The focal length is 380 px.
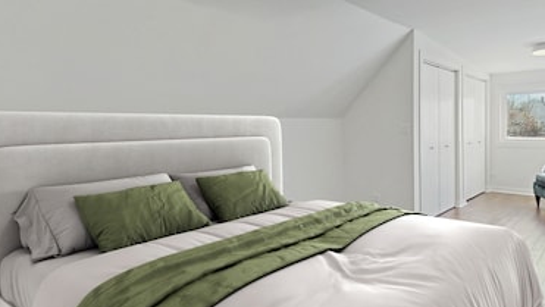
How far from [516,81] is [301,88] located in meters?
4.57

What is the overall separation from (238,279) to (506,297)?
130 centimetres

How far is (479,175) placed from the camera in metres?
6.22

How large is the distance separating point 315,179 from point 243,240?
266cm

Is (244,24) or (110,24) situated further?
(244,24)

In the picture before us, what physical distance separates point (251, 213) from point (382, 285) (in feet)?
4.66

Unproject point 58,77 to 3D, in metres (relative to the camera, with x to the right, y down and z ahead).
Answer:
(-1.24, -0.47, 2.46)

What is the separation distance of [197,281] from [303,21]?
235cm

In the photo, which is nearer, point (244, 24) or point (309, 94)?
point (244, 24)

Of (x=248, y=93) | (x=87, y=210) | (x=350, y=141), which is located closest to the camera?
(x=87, y=210)

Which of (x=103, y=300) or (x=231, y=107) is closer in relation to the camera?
(x=103, y=300)

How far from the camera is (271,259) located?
5.76ft

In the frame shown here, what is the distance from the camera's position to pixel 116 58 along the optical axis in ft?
8.40

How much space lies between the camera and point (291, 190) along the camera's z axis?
430cm

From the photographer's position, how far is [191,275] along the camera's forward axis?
1590 millimetres

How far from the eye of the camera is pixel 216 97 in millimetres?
3375

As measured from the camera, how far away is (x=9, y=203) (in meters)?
2.41

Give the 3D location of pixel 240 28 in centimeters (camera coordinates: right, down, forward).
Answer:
(-23, -97, 294)

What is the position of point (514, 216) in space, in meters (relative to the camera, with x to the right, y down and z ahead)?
(3.19, 0.84, 4.64)

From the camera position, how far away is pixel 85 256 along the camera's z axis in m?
2.15

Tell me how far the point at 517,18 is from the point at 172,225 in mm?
3552

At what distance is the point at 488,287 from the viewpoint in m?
1.67

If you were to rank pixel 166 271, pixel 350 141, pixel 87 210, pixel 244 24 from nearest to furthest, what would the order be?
1. pixel 166 271
2. pixel 87 210
3. pixel 244 24
4. pixel 350 141
